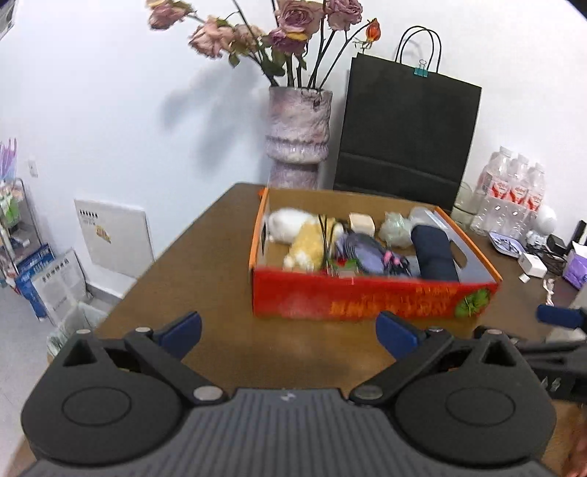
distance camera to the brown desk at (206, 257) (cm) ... 39.6
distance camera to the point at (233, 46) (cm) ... 35.9
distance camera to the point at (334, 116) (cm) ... 55.5
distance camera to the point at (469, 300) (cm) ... 29.7
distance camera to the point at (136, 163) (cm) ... 72.5
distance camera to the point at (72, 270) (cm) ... 105.1
